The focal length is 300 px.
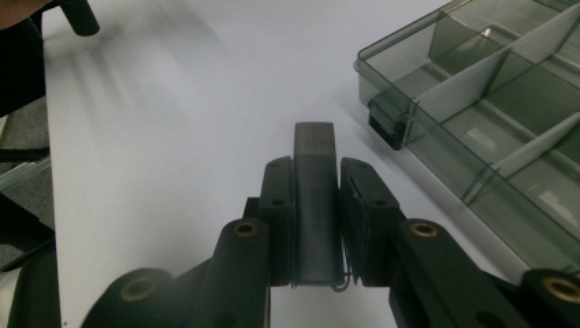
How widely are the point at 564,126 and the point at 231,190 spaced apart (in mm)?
175

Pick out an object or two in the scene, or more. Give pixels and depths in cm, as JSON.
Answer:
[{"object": "grey bar", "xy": [315, 198], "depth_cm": 9.1}]

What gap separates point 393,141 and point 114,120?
224 mm

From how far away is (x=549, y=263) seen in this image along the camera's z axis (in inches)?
4.84

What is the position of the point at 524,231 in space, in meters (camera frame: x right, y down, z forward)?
(0.101, 0.029, 0.126)

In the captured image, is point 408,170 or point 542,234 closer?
point 542,234

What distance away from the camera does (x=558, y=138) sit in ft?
0.505

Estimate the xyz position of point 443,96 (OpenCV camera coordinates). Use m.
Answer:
(0.086, -0.037, 0.164)

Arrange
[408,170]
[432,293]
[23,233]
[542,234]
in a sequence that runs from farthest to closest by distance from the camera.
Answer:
[23,233] → [408,170] → [542,234] → [432,293]

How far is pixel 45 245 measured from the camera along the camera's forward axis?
448 millimetres

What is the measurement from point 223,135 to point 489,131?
175 mm

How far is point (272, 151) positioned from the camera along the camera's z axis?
0.204 meters

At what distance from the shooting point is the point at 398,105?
158mm

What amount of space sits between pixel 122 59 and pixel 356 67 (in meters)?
0.240

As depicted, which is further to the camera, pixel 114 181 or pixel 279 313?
pixel 114 181

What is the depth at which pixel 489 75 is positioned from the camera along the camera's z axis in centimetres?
17.3

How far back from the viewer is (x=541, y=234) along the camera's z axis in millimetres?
118

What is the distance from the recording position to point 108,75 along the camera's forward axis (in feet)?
0.932
